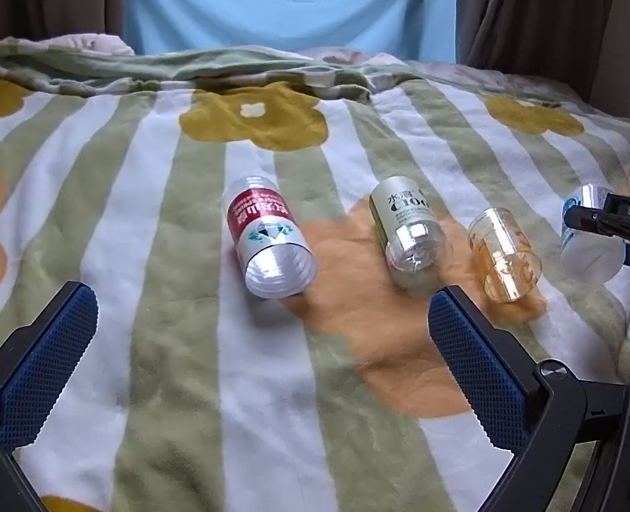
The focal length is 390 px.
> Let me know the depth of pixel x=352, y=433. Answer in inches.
10.0 inches
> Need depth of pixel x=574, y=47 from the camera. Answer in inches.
40.6 inches
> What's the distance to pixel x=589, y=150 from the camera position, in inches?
22.9 inches
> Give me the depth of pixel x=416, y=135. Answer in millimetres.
624 millimetres
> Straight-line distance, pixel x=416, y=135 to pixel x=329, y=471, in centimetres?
54.3 centimetres
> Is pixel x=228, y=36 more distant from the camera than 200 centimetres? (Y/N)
N
